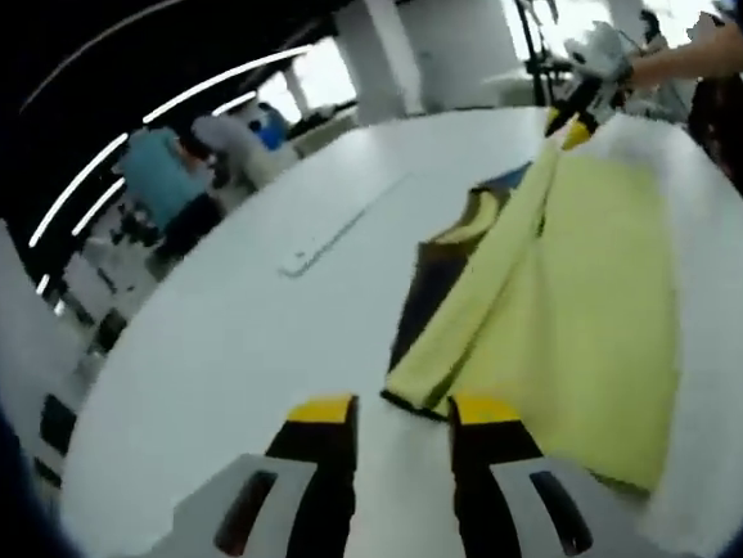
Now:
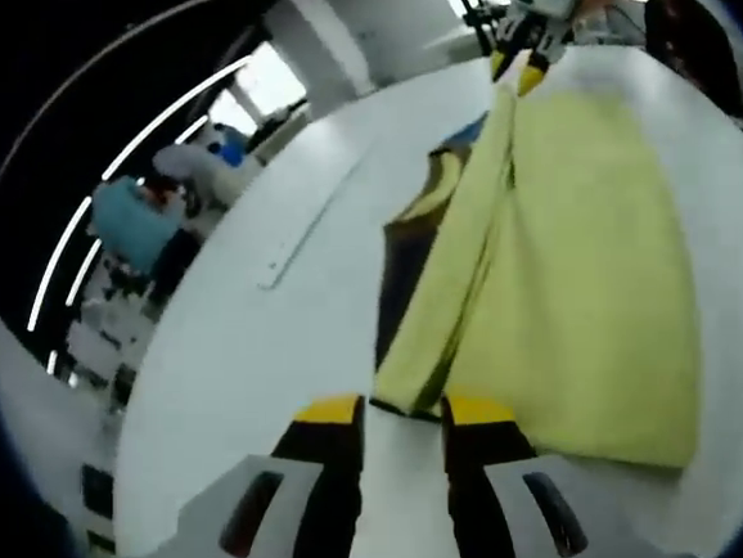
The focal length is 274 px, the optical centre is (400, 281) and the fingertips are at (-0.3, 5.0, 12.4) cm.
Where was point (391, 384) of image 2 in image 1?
[404, 381]
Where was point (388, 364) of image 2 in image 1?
[405, 363]
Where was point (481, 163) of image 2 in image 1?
[517, 209]
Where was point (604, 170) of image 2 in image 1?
[624, 235]
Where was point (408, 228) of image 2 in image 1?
[440, 251]
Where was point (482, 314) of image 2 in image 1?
[495, 335]
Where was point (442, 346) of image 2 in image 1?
[458, 354]
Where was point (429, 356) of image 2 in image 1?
[443, 362]
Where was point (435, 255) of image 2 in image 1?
[463, 278]
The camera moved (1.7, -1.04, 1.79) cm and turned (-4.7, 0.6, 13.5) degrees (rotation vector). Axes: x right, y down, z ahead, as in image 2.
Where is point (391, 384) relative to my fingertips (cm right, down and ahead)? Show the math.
Match in image 1: (404, 381)
Lens distortion: small
Without the rotation = (404, 381) rotated by (4.7, -0.6, -13.5) degrees = (421, 353)
Shift in y = 353 - 384 = -31 px
Pixels from centre = 353 - 281 = 72 px
Depth = (focal length × move down - pixels from centre × move ahead) / shift = (274 × (-1.04) - 72 × 1.79) / (-31) = (-284.96 - 128.88) / (-31) = -413.84 / (-31) = 13.3 cm
Right of the camera ≈ -0.5 cm
Down from the camera ≈ 5.3 cm
From the fingertips = (right, down, depth) - fingertips = (-0.5, 5.3, 13.3) - (-0.3, 5.0, 12.4) = (-0.2, 0.3, 0.9) cm
Between the fingers? maybe
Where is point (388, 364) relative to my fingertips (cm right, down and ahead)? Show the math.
Match in image 1: (405, 363)
Lens distortion: small
Without the rotation = (405, 363) rotated by (4.7, -0.6, -13.5) degrees = (418, 336)
Shift in x = 418 - 388 = 30 px
Pixels from centre = 418 - 400 = 18 px
Depth = (focal length × move right - pixels from centre × move ahead) / shift = (274 × 1.7 - 18 × 1.79) / 30 = (465.8 - 32.22) / 30 = 433.58 / 30 = 14.5 cm
Right of the camera = (x - centre x) × depth / focal length = (388 - 400) × 14.5 / 274 = -0.6 cm
Down from the camera = (y - centre y) × depth / focal length = (364 - 281) × 14.5 / 274 = 4.4 cm
From the fingertips = (right, down, depth) - fingertips = (-0.6, 4.4, 14.5) - (-0.3, 5.0, 12.4) = (-0.3, -0.6, 2.1) cm
Between the fingers? no
